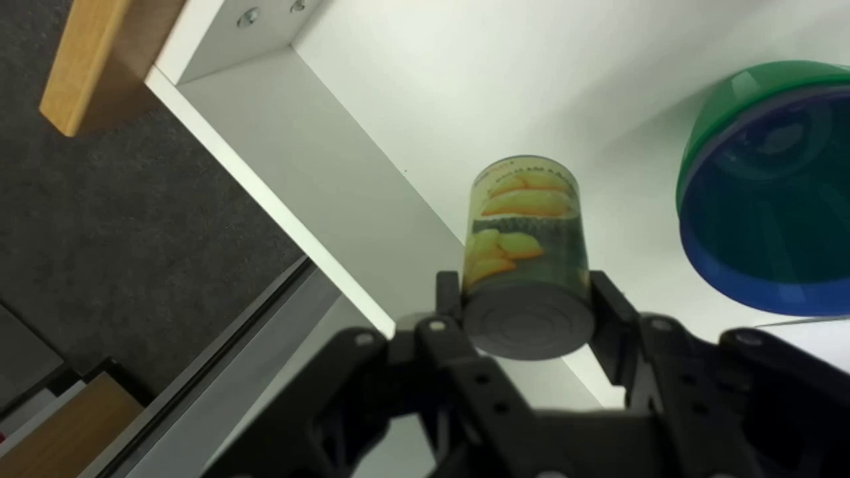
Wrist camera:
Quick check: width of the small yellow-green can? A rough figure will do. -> 40 mm
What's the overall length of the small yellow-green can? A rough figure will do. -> 74 mm
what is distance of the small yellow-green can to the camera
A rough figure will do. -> 145 mm
